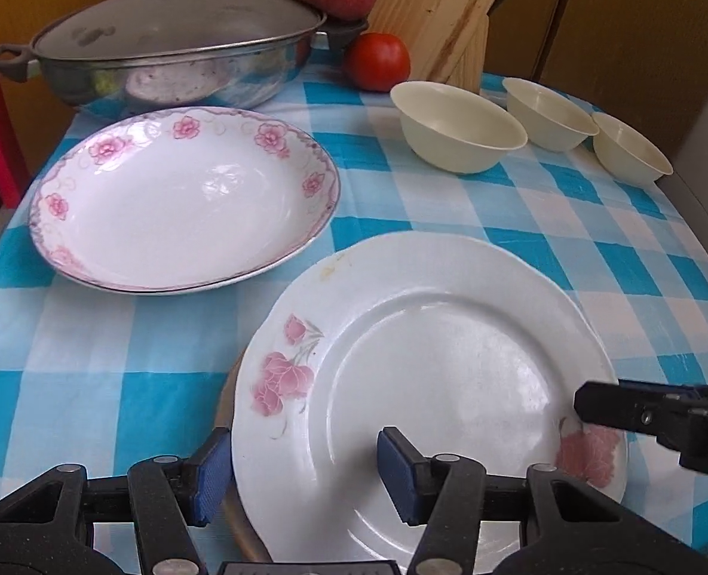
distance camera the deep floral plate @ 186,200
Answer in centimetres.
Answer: 26.8 cm.
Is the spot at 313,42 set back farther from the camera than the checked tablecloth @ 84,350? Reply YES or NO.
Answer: YES.
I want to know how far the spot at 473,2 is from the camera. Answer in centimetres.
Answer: 39.4 cm.
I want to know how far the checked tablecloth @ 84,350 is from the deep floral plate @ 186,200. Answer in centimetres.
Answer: 11.9 cm.
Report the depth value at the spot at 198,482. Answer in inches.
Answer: 3.9 in.
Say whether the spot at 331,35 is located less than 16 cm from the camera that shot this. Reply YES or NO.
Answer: NO.
